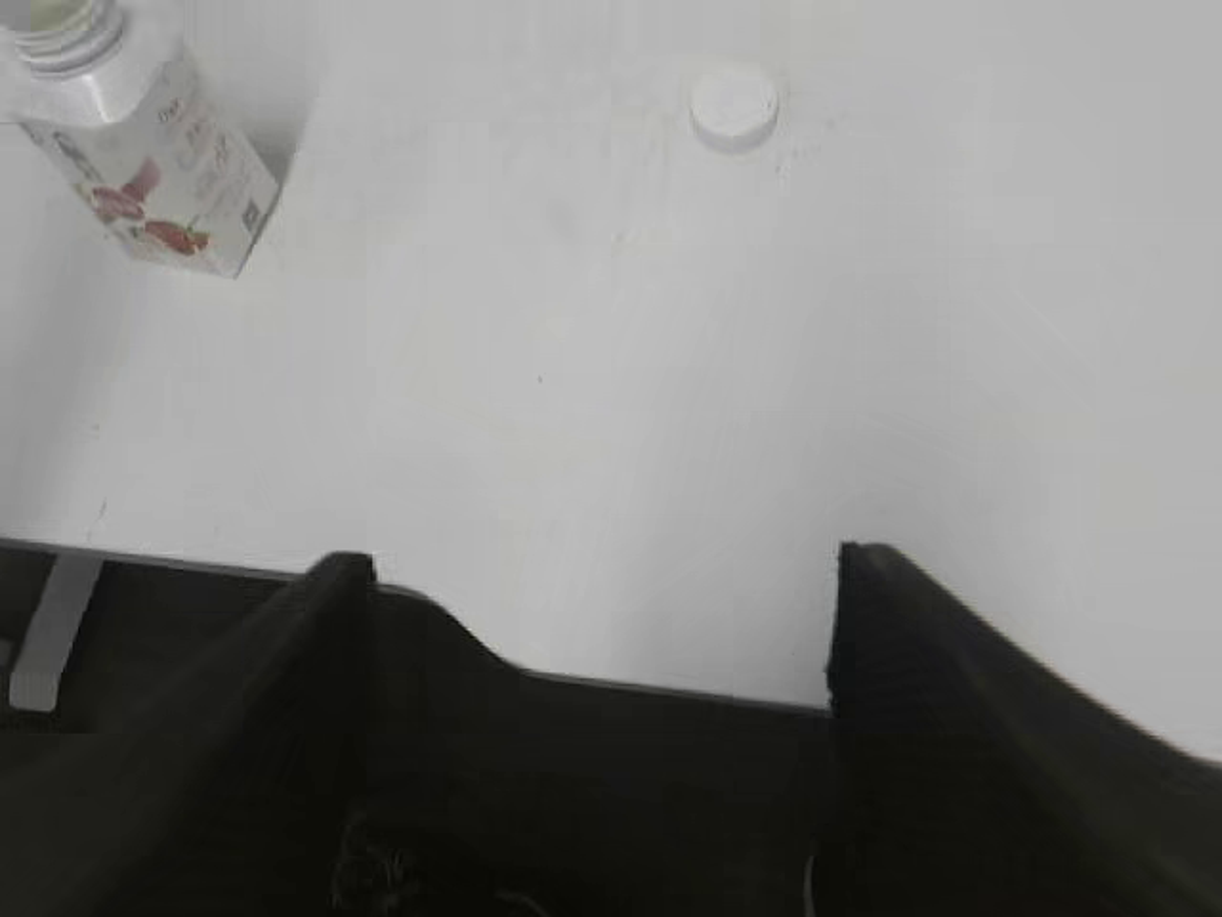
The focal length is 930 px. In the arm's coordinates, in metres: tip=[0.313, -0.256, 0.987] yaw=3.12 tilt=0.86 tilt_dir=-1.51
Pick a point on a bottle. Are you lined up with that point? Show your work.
Bottle: at (104, 85)
Where the gripper would land, going straight down: (681, 825)
Offset right in the image: about -0.185 m
Offset up in the image: about 0.223 m
Image right, in the arm's axes = (cos(yaw), sin(yaw)) = (cos(3.12), sin(3.12)) = (-1.000, 0.022)
Image up, in the arm's axes = (-sin(yaw), cos(yaw)) = (-0.022, -1.000)
Move = offset right * image right + offset up * image up = -0.185 * (-1.000, 0.022) + 0.223 * (-0.022, -1.000) = (0.180, -0.227) m
New position = tip + move = (0.313, -0.256) + (0.180, -0.227) = (0.493, -0.483) m
Distance to move = sqrt(0.180^2 + (-0.227)^2) = 0.290 m
Lined up (within 0.02 m)? 0.290 >= 0.02, so no
